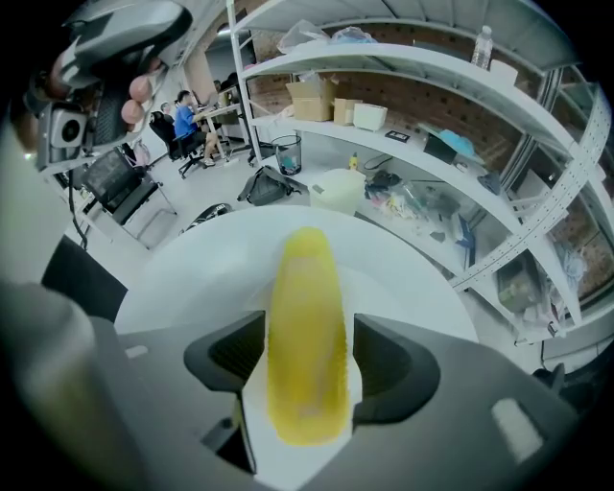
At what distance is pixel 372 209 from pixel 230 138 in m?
3.288

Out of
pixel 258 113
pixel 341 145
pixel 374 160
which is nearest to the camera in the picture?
pixel 374 160

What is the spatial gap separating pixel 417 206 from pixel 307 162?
0.969 metres

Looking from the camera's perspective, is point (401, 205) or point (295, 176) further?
point (295, 176)

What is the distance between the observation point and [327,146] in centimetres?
131.5

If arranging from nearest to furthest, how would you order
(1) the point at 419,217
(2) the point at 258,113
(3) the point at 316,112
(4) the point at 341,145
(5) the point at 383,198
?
(3) the point at 316,112 < (1) the point at 419,217 < (5) the point at 383,198 < (4) the point at 341,145 < (2) the point at 258,113

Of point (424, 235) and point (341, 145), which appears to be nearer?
point (424, 235)

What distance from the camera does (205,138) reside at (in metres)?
1.526

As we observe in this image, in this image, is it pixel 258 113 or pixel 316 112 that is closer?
pixel 316 112

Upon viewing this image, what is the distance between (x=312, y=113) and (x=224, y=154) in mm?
1924

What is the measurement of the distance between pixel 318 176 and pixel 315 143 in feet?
3.263

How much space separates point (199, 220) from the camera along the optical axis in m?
0.954

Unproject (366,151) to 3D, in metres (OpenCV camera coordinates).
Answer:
(0.509, -0.789, 1.086)

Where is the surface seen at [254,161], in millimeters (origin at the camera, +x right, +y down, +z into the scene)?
(-673, -1013, 1630)

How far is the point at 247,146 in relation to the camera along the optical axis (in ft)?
5.962

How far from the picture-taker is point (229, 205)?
42.84 inches

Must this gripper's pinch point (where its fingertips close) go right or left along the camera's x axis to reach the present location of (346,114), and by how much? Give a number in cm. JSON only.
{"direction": "right", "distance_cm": 21.0}

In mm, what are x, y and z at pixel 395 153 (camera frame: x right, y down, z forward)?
(383, -385, 520)

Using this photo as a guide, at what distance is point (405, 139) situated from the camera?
1.738 ft

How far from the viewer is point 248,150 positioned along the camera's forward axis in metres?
1.960

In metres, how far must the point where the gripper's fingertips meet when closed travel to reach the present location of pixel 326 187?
0.624

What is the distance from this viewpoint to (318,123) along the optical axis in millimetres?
702

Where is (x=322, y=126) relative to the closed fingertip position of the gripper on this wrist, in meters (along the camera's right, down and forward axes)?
(0.088, -0.692, 0.565)

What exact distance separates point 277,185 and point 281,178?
0.226 feet

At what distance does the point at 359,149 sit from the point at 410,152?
781 mm

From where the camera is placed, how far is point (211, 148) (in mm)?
1652
